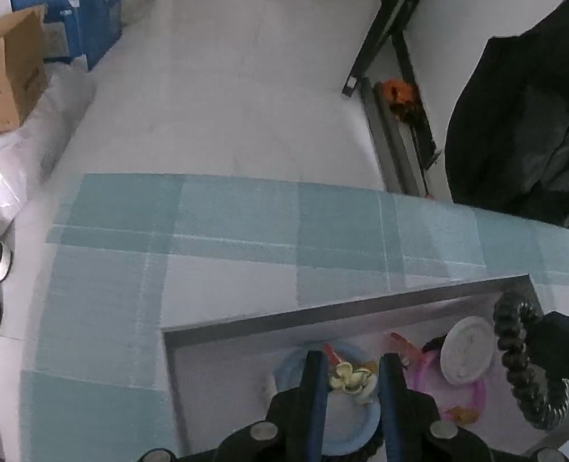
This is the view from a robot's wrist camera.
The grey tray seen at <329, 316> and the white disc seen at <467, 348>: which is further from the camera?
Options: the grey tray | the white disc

the white disc

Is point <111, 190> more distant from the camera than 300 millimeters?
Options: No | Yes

No

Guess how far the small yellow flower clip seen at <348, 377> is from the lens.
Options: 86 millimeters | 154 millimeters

154 millimeters

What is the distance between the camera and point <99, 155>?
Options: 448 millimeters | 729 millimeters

729 millimeters

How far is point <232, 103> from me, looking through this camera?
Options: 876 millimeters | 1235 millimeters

876 millimeters

